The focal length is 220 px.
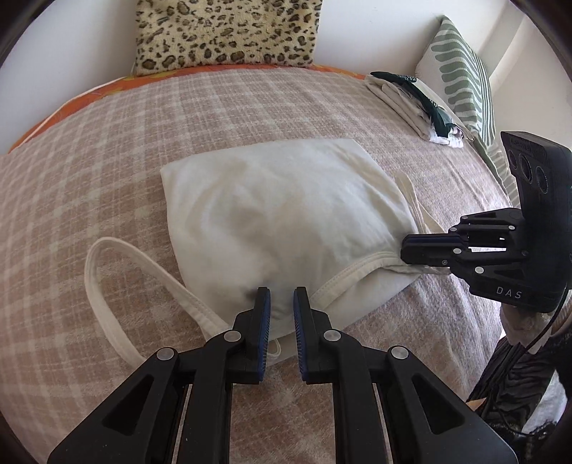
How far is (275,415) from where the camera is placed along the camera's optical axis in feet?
0.337

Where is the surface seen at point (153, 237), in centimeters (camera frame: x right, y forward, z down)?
(-9.3, 13.9, 0.1)

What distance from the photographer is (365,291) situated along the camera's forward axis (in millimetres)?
142

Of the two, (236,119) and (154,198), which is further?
(236,119)

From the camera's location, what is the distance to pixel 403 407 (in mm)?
41

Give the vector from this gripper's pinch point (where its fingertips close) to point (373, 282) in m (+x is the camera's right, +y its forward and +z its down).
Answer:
(0.065, 0.015, -0.002)

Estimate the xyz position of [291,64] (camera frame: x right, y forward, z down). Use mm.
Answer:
(18, 353, -358)

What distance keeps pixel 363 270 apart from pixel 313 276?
37 millimetres

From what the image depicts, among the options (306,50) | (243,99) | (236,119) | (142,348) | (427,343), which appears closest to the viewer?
(142,348)

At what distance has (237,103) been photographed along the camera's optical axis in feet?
0.773

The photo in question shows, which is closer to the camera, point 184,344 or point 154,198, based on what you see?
point 184,344

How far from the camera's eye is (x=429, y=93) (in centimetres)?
36.9

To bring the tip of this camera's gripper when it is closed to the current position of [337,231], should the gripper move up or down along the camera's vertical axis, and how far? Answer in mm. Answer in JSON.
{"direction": "up", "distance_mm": 38}

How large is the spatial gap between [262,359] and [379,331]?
0.358 feet

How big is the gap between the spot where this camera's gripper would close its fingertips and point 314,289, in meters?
0.020

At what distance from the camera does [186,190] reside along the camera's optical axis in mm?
135

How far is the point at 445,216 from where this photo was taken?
229mm

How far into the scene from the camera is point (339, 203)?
0.150 meters

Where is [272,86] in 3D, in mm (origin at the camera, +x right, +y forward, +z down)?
(-16, 277, -228)

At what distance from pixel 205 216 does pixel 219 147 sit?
98 millimetres

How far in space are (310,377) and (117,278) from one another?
5.41 inches

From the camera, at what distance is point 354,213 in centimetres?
15.0

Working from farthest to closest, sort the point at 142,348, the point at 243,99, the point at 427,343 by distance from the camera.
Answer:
the point at 243,99 → the point at 427,343 → the point at 142,348

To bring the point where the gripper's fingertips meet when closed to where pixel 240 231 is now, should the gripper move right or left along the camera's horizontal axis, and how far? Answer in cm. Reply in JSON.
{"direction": "left", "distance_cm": 2.5}

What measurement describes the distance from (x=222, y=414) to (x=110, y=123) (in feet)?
1.016

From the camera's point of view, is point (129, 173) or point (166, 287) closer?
point (166, 287)

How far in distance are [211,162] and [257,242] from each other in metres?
0.075
